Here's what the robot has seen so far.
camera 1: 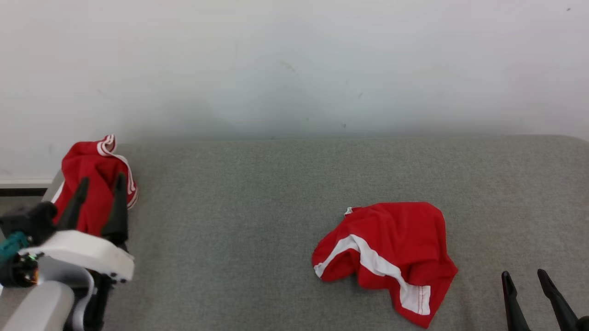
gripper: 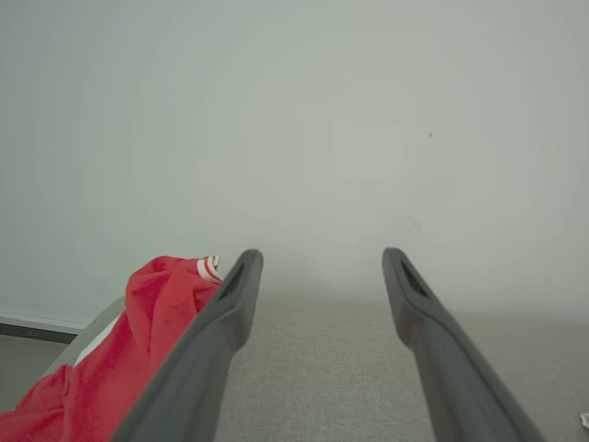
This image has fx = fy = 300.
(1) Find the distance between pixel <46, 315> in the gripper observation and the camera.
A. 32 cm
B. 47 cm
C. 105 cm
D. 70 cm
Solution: D
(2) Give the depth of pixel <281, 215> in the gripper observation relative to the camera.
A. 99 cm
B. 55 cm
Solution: B
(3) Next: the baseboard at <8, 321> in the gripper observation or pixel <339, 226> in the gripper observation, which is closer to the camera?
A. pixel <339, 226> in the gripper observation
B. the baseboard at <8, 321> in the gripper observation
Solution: A
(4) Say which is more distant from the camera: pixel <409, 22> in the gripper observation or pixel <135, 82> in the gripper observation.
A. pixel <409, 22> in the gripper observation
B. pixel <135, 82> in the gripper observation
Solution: B
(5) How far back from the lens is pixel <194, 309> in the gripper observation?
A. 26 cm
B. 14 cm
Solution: A
